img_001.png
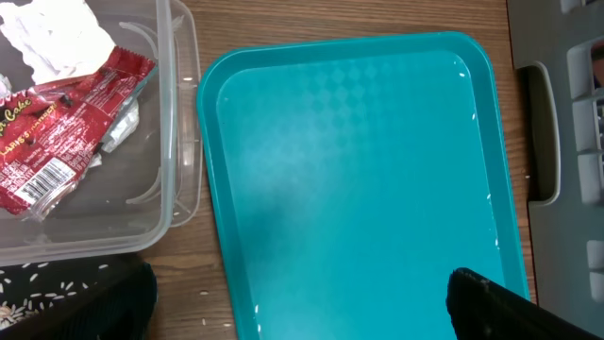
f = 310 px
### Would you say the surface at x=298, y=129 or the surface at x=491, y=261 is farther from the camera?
The surface at x=491, y=261.

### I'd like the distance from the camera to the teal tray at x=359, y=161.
30 cm.

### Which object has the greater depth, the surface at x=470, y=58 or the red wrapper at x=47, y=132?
The surface at x=470, y=58.

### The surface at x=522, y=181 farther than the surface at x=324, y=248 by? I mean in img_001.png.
6 cm.

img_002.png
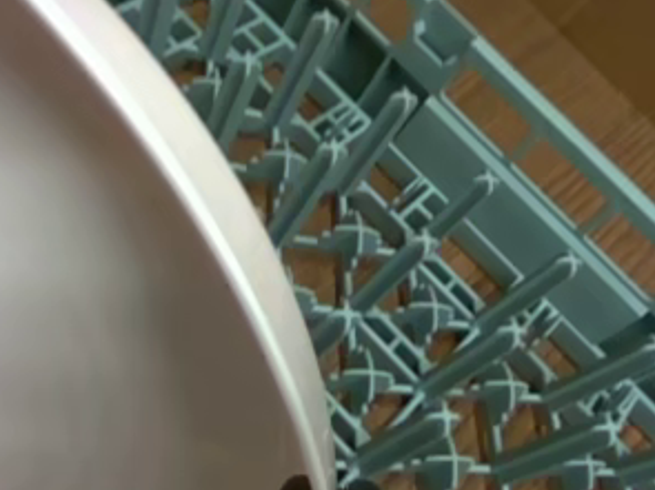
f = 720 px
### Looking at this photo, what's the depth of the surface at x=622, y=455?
36 cm.

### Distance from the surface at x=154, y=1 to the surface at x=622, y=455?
33 cm.

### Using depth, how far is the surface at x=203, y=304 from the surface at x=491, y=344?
25 cm.

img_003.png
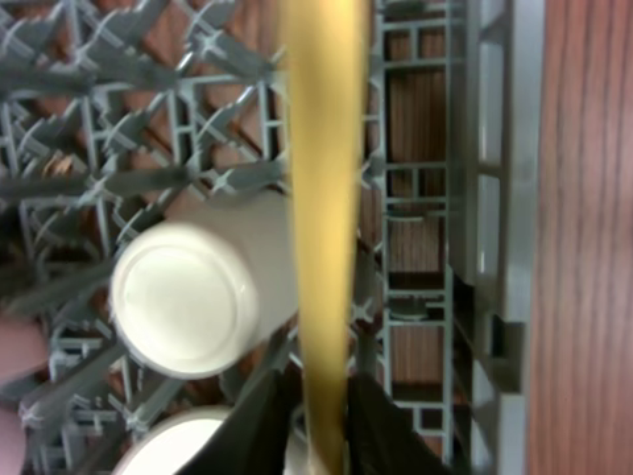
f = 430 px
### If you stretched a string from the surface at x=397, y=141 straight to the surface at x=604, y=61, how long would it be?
12 cm.

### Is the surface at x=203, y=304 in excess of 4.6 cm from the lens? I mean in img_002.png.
Yes.

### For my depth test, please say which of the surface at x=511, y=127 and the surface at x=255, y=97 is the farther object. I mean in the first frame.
The surface at x=511, y=127.

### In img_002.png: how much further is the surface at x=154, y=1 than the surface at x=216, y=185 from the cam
29 cm.

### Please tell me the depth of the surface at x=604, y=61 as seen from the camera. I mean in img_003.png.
23 cm.

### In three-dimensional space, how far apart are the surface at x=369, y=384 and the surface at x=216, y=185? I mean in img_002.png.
26 cm.

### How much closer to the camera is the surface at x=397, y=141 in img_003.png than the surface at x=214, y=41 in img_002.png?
14 cm.

